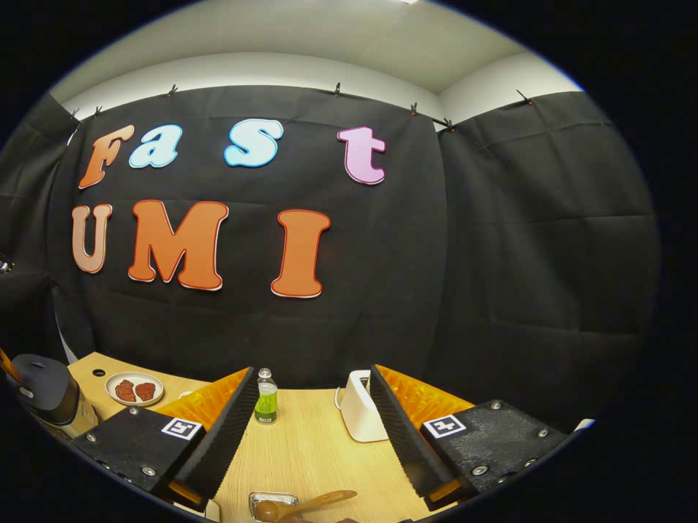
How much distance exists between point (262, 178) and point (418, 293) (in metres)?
0.753

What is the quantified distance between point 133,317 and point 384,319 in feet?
3.091

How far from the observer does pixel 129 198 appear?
51.1 cm

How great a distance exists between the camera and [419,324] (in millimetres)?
886

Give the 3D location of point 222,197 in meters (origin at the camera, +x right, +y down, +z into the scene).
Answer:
(-0.407, -0.247, 0.662)

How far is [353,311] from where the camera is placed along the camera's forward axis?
0.808 metres

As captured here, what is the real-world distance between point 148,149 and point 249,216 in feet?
1.782

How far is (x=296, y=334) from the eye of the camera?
2.446ft

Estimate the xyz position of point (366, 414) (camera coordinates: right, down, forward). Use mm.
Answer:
(58, 396, 430)

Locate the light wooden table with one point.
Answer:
[310,457]

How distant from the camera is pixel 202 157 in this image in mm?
626

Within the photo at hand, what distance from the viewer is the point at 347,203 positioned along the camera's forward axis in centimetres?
82.0

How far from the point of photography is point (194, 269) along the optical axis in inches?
24.80

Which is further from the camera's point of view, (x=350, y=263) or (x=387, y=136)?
(x=387, y=136)

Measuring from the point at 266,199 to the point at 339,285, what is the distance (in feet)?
1.360

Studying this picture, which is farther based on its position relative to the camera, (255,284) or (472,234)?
(472,234)

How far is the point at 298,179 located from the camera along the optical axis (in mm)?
764
